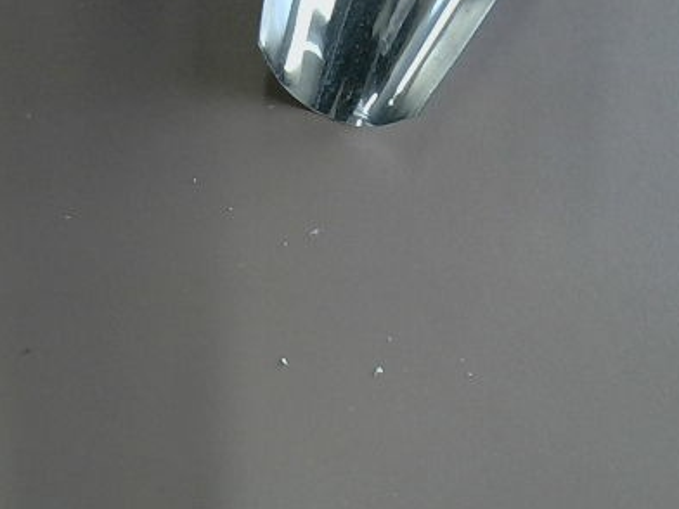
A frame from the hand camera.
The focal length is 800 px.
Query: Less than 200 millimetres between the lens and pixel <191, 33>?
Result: No
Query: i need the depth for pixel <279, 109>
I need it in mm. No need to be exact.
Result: That's 328 millimetres.
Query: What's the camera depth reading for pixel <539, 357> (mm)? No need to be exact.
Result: I'd estimate 333 millimetres.
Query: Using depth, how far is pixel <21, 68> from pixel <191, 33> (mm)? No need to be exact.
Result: roughly 71 millimetres
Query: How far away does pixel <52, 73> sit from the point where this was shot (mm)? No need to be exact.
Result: About 328 millimetres from the camera.
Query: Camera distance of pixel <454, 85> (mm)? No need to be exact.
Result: Looks like 326 millimetres.
